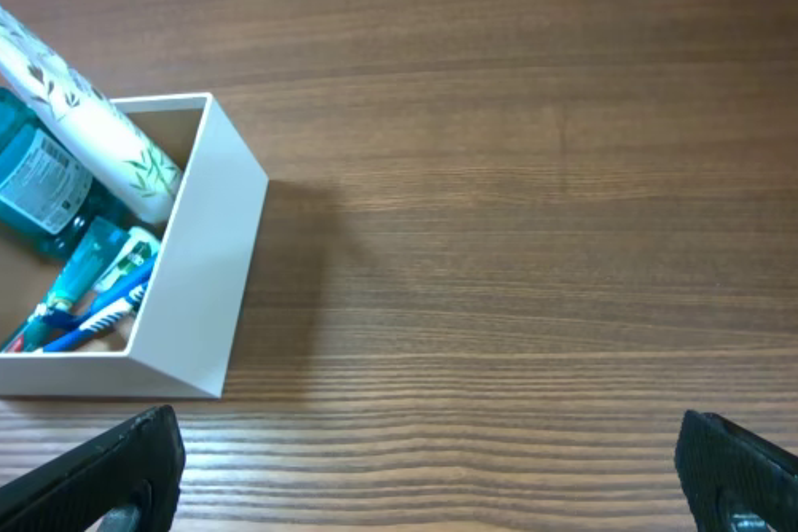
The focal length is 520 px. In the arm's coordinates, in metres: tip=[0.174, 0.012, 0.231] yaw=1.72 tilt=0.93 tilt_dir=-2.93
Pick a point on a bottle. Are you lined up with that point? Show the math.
Bottle: at (10, 171)
Where the gripper would land, going straight down: (477, 494)
Error right in the image ~ -0.301 m
Error up in the image ~ 0.188 m
Image right, in the arm's axes = (cos(yaw), sin(yaw)) = (cos(1.72), sin(1.72)) = (-0.149, 0.989)
Image up, in the arm's axes = (-sin(yaw), cos(yaw)) = (-0.989, -0.149)
Move = error right * image right + error up * image up = -0.301 * (-0.149, 0.989) + 0.188 * (-0.989, -0.149) = (-0.141, -0.326) m
New position = tip + move = (0.174, 0.012) + (-0.141, -0.326) = (0.033, -0.314) m
Length of the move = sqrt((-0.141)**2 + (-0.326)**2) = 0.355 m
Lined up (within 0.02 m)? 0.355 >= 0.02, so no
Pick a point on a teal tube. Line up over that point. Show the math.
Teal tube: at (102, 242)
Where the gripper would land, going straight down: (477, 494)
Error right in the image ~ -0.261 m
Error up in the image ~ 0.159 m
Image right, in the arm's axes = (cos(yaw), sin(yaw)) = (cos(1.72), sin(1.72)) = (-0.149, 0.989)
Image up, in the arm's axes = (-sin(yaw), cos(yaw)) = (-0.989, -0.149)
Move = error right * image right + error up * image up = -0.261 * (-0.149, 0.989) + 0.159 * (-0.989, -0.149) = (-0.118, -0.282) m
New position = tip + move = (0.174, 0.012) + (-0.118, -0.282) = (0.056, -0.270) m
Length of the move = sqrt((-0.118)**2 + (-0.282)**2) = 0.306 m
Already lined up (within 0.02 m)? 0.306 >= 0.02, so no
